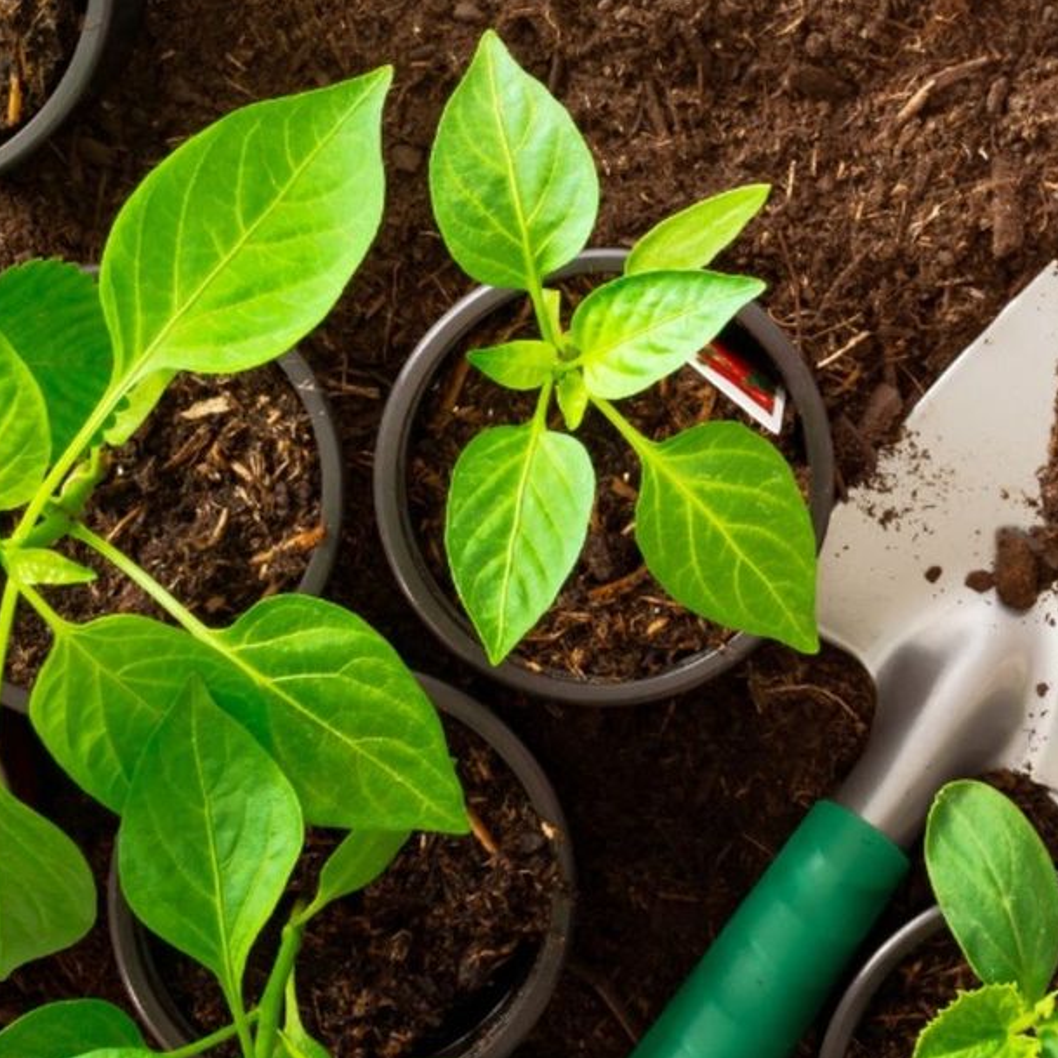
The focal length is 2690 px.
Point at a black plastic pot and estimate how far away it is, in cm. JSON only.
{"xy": [466, 1044], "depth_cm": 55.9}
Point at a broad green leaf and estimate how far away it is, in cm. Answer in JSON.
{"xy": [207, 838], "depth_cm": 44.7}
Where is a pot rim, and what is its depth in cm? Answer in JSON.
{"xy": [436, 582], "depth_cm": 55.5}
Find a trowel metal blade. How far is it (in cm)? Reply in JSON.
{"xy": [994, 487], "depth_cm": 58.2}
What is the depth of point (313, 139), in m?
0.441
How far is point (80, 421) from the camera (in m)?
0.481
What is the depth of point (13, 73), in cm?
55.5
